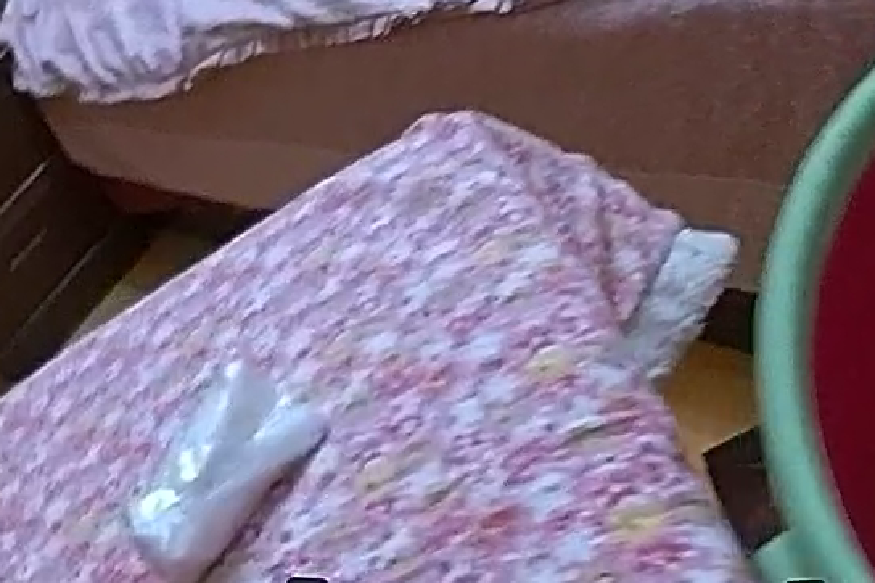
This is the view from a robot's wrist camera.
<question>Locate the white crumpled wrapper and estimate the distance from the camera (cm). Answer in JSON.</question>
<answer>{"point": [225, 467], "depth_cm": 28}</answer>
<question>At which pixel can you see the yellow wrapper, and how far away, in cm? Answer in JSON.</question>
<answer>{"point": null, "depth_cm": null}</answer>
